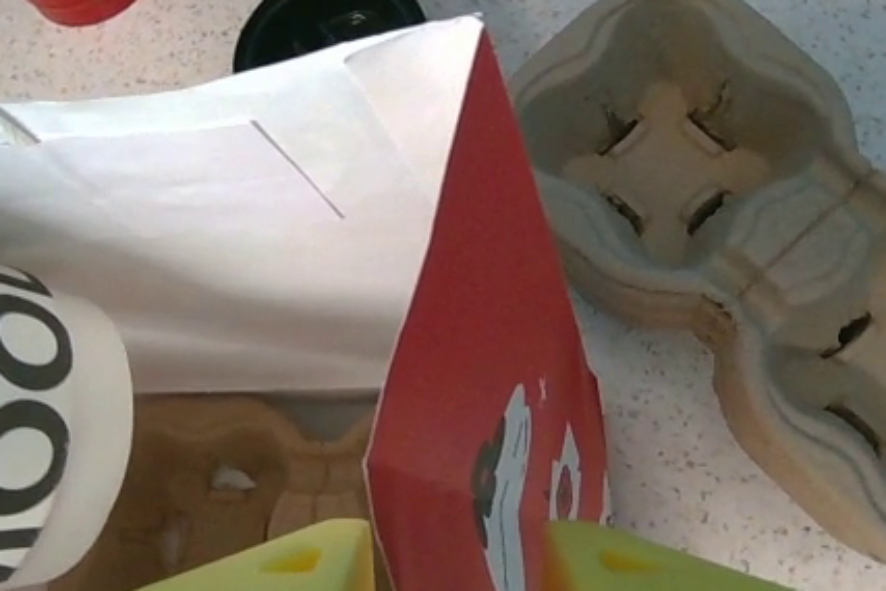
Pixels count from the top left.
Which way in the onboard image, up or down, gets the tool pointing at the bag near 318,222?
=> up
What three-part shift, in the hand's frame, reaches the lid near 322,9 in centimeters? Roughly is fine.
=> left 6 centimeters; up 1 centimeter; forward 32 centimeters
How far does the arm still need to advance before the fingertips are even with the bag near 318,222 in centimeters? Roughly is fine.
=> 6 centimeters
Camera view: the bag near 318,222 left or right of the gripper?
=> left
